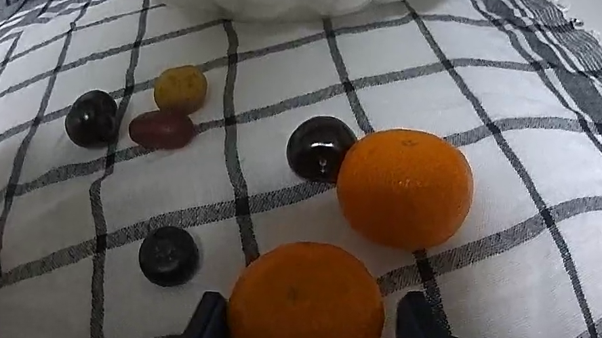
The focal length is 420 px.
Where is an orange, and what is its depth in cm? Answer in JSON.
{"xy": [304, 308], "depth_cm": 10.2}
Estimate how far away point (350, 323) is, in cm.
10.2
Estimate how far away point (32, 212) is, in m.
0.165
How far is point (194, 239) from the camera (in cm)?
15.5
